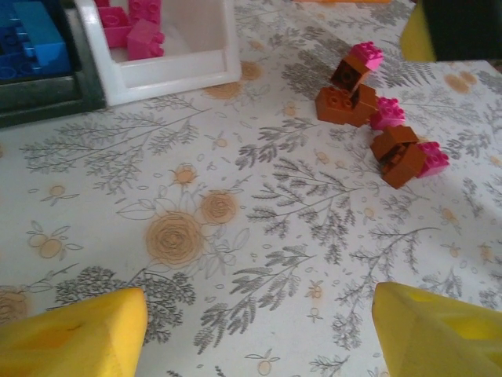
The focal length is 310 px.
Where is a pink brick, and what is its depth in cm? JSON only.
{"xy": [365, 51], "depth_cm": 38.4}
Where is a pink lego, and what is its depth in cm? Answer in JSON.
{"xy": [145, 39], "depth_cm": 26.8}
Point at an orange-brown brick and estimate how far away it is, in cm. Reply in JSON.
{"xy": [394, 137], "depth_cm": 29.6}
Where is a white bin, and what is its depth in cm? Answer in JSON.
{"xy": [201, 56], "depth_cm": 26.0}
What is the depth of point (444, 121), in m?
0.39
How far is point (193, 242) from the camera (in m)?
0.22
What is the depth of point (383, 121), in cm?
33.1
